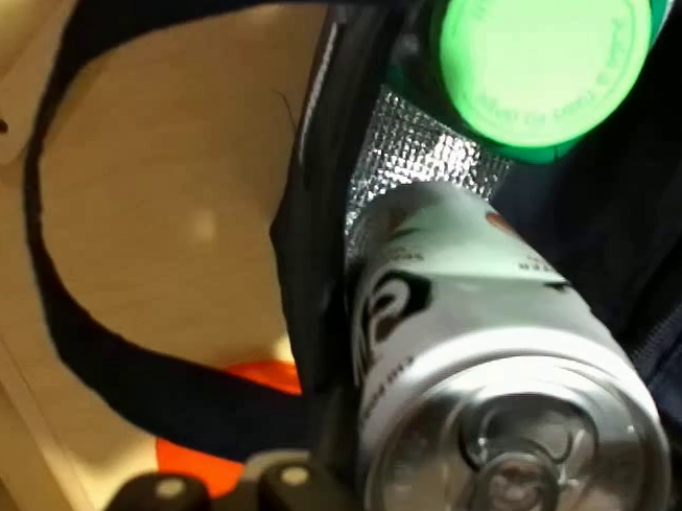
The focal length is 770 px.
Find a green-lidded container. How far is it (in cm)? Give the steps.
Pixel: (545, 53)
Endpoints: (439, 63), (643, 63)
Size in pixels = 643 − 439 = 204 px
True size ≈ 5.8 cm
Depth = focal length × true size / size in pixels = 770 × 5.8 / 204 = 21.9 cm
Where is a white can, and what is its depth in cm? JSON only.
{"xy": [483, 280], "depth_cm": 16.2}
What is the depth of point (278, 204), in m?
0.441
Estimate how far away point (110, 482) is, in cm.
55.1
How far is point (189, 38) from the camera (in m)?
0.391
